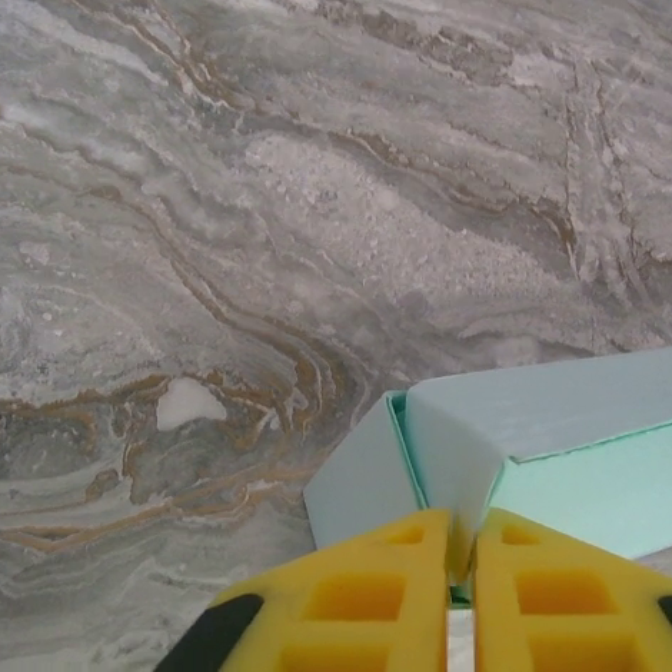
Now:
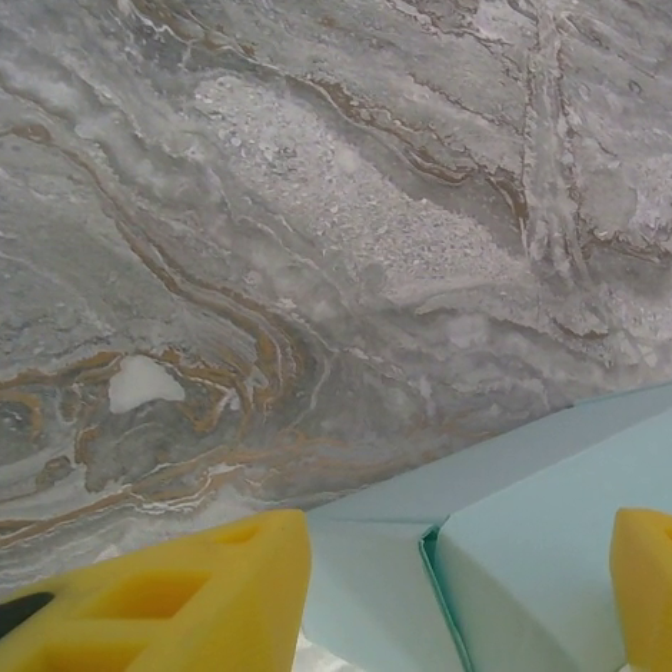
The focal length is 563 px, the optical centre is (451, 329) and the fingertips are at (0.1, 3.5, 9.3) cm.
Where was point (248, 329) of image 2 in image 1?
[289, 353]
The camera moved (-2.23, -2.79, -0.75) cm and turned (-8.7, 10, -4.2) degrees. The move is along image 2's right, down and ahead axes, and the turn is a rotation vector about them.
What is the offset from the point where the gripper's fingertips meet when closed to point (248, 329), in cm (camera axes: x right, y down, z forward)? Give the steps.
Match in image 1: (289, 353)
Lens distortion: small
With the camera's turn undone = (289, 353) rotated by (8.7, -10, 4.2) degrees = (176, 249)
Shift in y = 249 − 329 = -80 px
Pixels from centre = 249 − 329 = -80 px
Depth = (focal length × move down − pixels from centre × move ahead) ÷ shift = (563 × (-2.79) − (-80) × (-0.75)) ÷ (-80) = (-1570.77 − 60) ÷ (-80) = -1630.77 ÷ (-80) = 20.4 cm
Right of the camera = (x − centre x) × depth ÷ focal length = (248 − 451) × 20.4 ÷ 563 = -7.4 cm
Down from the camera = (y − centre y) × depth ÷ focal length = (329 − 329) × 20.4 ÷ 563 = 0.0 cm
Offset = (right, down, depth) − fingertips = (-7.4, 0.0, 20.4) − (0.1, 3.5, 9.3) = (-7.5, -3.5, 11.1) cm
Between the fingers? no
